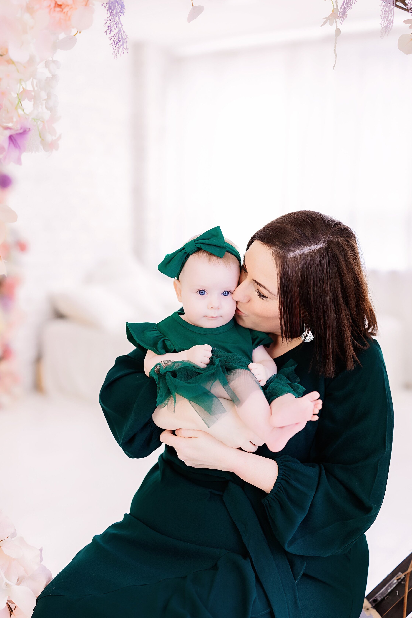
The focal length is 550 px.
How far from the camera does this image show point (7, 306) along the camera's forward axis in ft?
13.1

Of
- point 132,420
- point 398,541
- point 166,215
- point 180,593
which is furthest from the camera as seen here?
point 166,215

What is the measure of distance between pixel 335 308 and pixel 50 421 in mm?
2889

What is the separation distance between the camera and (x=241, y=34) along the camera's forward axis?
15.0ft

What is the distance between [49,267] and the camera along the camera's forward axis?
4280 mm

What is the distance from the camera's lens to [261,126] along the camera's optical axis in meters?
4.75

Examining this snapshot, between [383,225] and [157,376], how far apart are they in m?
3.62

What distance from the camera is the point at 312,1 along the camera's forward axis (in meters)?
3.84

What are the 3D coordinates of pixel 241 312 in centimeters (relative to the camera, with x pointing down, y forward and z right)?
(1, 126, 8)

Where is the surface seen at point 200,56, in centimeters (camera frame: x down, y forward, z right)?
(-227, 504, -5)

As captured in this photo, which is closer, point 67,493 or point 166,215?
point 67,493

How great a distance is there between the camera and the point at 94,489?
2.74 metres

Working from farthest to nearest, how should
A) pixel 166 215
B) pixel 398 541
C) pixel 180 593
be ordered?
pixel 166 215, pixel 398 541, pixel 180 593

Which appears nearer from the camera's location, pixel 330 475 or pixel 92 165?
pixel 330 475

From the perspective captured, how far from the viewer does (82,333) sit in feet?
13.3

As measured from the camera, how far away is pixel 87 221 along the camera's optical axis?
463 cm

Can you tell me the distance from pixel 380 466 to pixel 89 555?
63cm

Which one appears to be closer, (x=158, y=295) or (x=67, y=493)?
(x=67, y=493)

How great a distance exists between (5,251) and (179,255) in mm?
2548

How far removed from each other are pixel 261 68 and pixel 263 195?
1.06m

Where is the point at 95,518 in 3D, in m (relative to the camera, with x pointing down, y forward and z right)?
(0.94, 2.47, -0.50)

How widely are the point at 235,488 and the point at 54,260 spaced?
348 centimetres

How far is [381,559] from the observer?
2.22 meters
